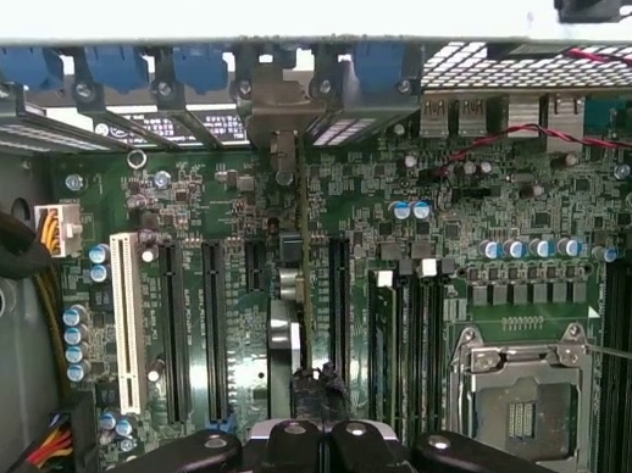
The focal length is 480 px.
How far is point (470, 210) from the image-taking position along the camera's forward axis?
0.242 meters

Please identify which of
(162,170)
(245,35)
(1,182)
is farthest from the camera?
(162,170)

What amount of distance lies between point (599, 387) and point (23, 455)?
27.8 cm

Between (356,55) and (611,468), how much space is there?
26.8 centimetres

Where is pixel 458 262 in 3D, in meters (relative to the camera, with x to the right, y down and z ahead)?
(0.071, 0.013, 0.244)

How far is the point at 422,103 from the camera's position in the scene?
0.217m

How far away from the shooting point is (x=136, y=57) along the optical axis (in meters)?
0.107

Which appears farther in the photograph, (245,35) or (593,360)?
(593,360)

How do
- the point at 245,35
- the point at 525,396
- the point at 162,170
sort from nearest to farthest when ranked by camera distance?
the point at 245,35
the point at 162,170
the point at 525,396

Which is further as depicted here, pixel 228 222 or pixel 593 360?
pixel 593 360

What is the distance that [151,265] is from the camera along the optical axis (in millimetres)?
228

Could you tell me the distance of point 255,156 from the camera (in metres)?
0.231

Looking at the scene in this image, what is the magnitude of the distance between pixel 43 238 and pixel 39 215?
0.013 meters

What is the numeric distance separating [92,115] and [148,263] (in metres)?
0.116

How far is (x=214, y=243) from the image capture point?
0.230 metres

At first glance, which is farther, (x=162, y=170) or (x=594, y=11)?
(x=162, y=170)

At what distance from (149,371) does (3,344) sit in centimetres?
6.5

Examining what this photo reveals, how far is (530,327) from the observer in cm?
25.0

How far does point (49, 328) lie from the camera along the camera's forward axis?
225 mm

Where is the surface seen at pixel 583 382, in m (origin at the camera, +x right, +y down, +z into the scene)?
(0.140, 0.076, 0.254)

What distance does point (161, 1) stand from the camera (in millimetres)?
79

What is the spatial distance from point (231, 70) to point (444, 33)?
5.6 centimetres

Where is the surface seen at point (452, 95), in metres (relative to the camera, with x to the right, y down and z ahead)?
(0.058, -0.060, 0.208)
